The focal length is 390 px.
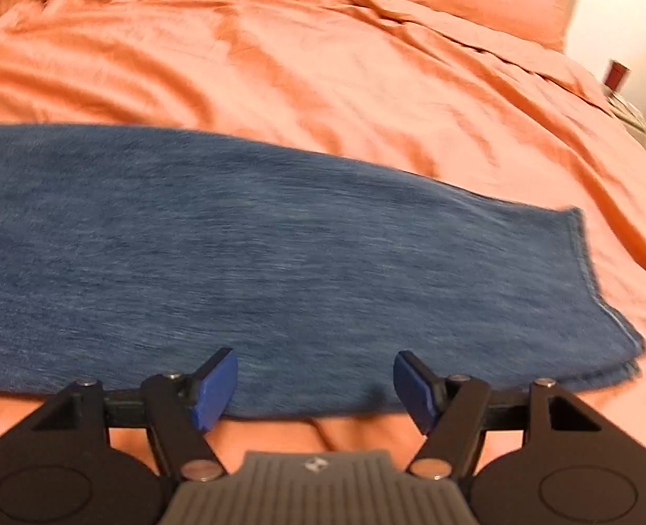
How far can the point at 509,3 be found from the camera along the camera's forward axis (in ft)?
2.458

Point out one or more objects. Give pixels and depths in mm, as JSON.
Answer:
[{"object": "leg hem", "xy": [583, 247], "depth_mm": 303}, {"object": "pants", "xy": [217, 257], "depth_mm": 235}]

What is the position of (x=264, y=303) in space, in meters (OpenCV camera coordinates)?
(-0.033, 0.023, 0.217)

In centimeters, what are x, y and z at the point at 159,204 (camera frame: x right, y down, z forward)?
(-11.5, -4.1, 25.5)

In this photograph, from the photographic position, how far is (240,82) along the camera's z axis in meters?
0.373

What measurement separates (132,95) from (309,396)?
0.332 metres

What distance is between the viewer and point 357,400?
0.578 feet

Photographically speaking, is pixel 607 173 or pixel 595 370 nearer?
pixel 595 370

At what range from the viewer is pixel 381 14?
67.5 cm

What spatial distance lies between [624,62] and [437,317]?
1606 mm

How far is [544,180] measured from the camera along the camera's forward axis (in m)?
0.361

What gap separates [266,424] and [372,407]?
0.166 ft

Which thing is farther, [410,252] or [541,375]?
[410,252]

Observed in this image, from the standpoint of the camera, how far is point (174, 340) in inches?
7.60

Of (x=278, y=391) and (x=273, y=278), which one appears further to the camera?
(x=273, y=278)

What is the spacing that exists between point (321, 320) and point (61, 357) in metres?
0.140

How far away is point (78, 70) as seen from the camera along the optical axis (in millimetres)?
348

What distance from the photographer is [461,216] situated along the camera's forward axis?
295mm
